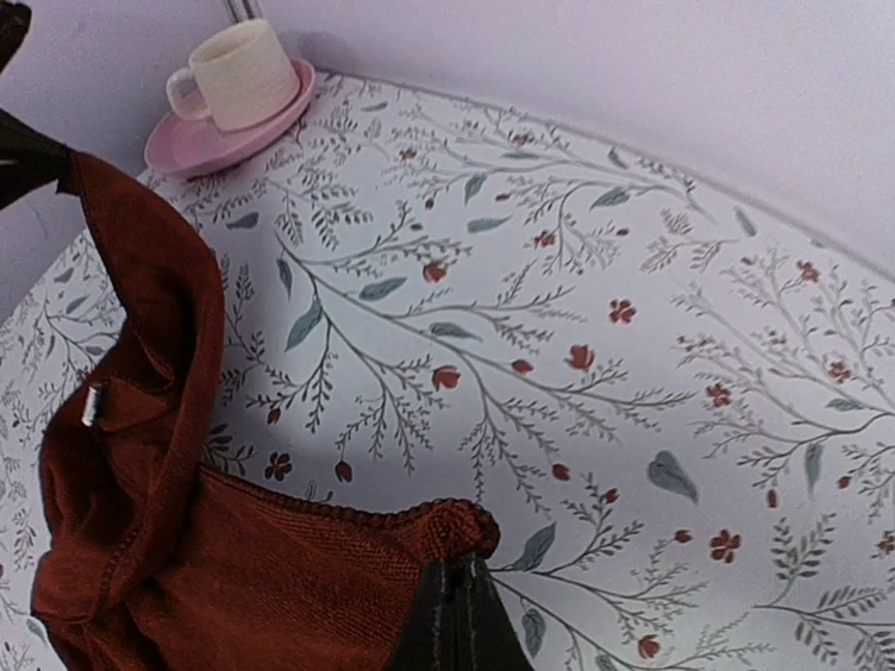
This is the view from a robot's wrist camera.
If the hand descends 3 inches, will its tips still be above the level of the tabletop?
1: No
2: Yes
2
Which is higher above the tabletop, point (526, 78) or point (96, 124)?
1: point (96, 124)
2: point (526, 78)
1
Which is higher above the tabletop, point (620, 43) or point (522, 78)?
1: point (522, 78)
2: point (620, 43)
2
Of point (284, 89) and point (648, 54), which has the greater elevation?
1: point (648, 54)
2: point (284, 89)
1
